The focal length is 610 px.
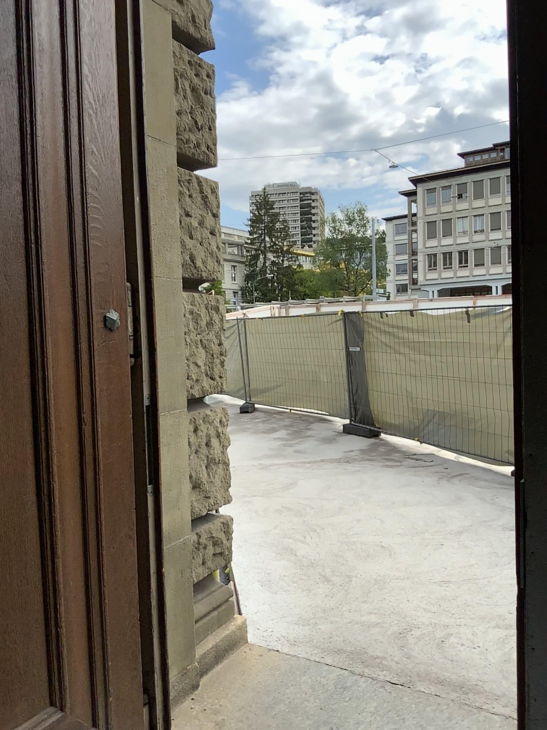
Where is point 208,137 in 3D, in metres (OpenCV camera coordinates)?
(-0.29, -0.97, 2.61)

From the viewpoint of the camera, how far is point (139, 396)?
6.36ft

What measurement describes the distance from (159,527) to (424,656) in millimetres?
1426

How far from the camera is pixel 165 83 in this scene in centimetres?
231

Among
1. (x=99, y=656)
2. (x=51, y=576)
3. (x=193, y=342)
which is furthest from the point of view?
(x=193, y=342)

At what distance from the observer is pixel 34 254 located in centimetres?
152

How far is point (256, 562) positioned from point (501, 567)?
1.53 meters

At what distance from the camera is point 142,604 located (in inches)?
75.3

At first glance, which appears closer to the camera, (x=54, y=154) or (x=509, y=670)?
(x=54, y=154)

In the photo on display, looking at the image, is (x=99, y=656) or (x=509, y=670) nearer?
(x=99, y=656)

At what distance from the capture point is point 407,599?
3312mm

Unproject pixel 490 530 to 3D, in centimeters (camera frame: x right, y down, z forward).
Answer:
(159, 123, 447)

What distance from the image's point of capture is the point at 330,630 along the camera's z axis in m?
2.94

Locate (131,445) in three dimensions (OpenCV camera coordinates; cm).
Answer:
(-44, 25, 186)

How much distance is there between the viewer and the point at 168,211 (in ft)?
7.63

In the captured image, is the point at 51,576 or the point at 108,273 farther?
the point at 108,273

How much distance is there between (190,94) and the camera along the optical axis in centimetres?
257

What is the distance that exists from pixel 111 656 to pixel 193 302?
1331 millimetres

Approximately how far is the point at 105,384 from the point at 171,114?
1195mm

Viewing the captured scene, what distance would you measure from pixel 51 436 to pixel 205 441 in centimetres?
113

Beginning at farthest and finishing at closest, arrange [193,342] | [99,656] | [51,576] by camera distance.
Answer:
1. [193,342]
2. [99,656]
3. [51,576]

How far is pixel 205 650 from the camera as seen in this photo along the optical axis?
2.59 metres

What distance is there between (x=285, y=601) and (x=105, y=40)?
2.77 metres
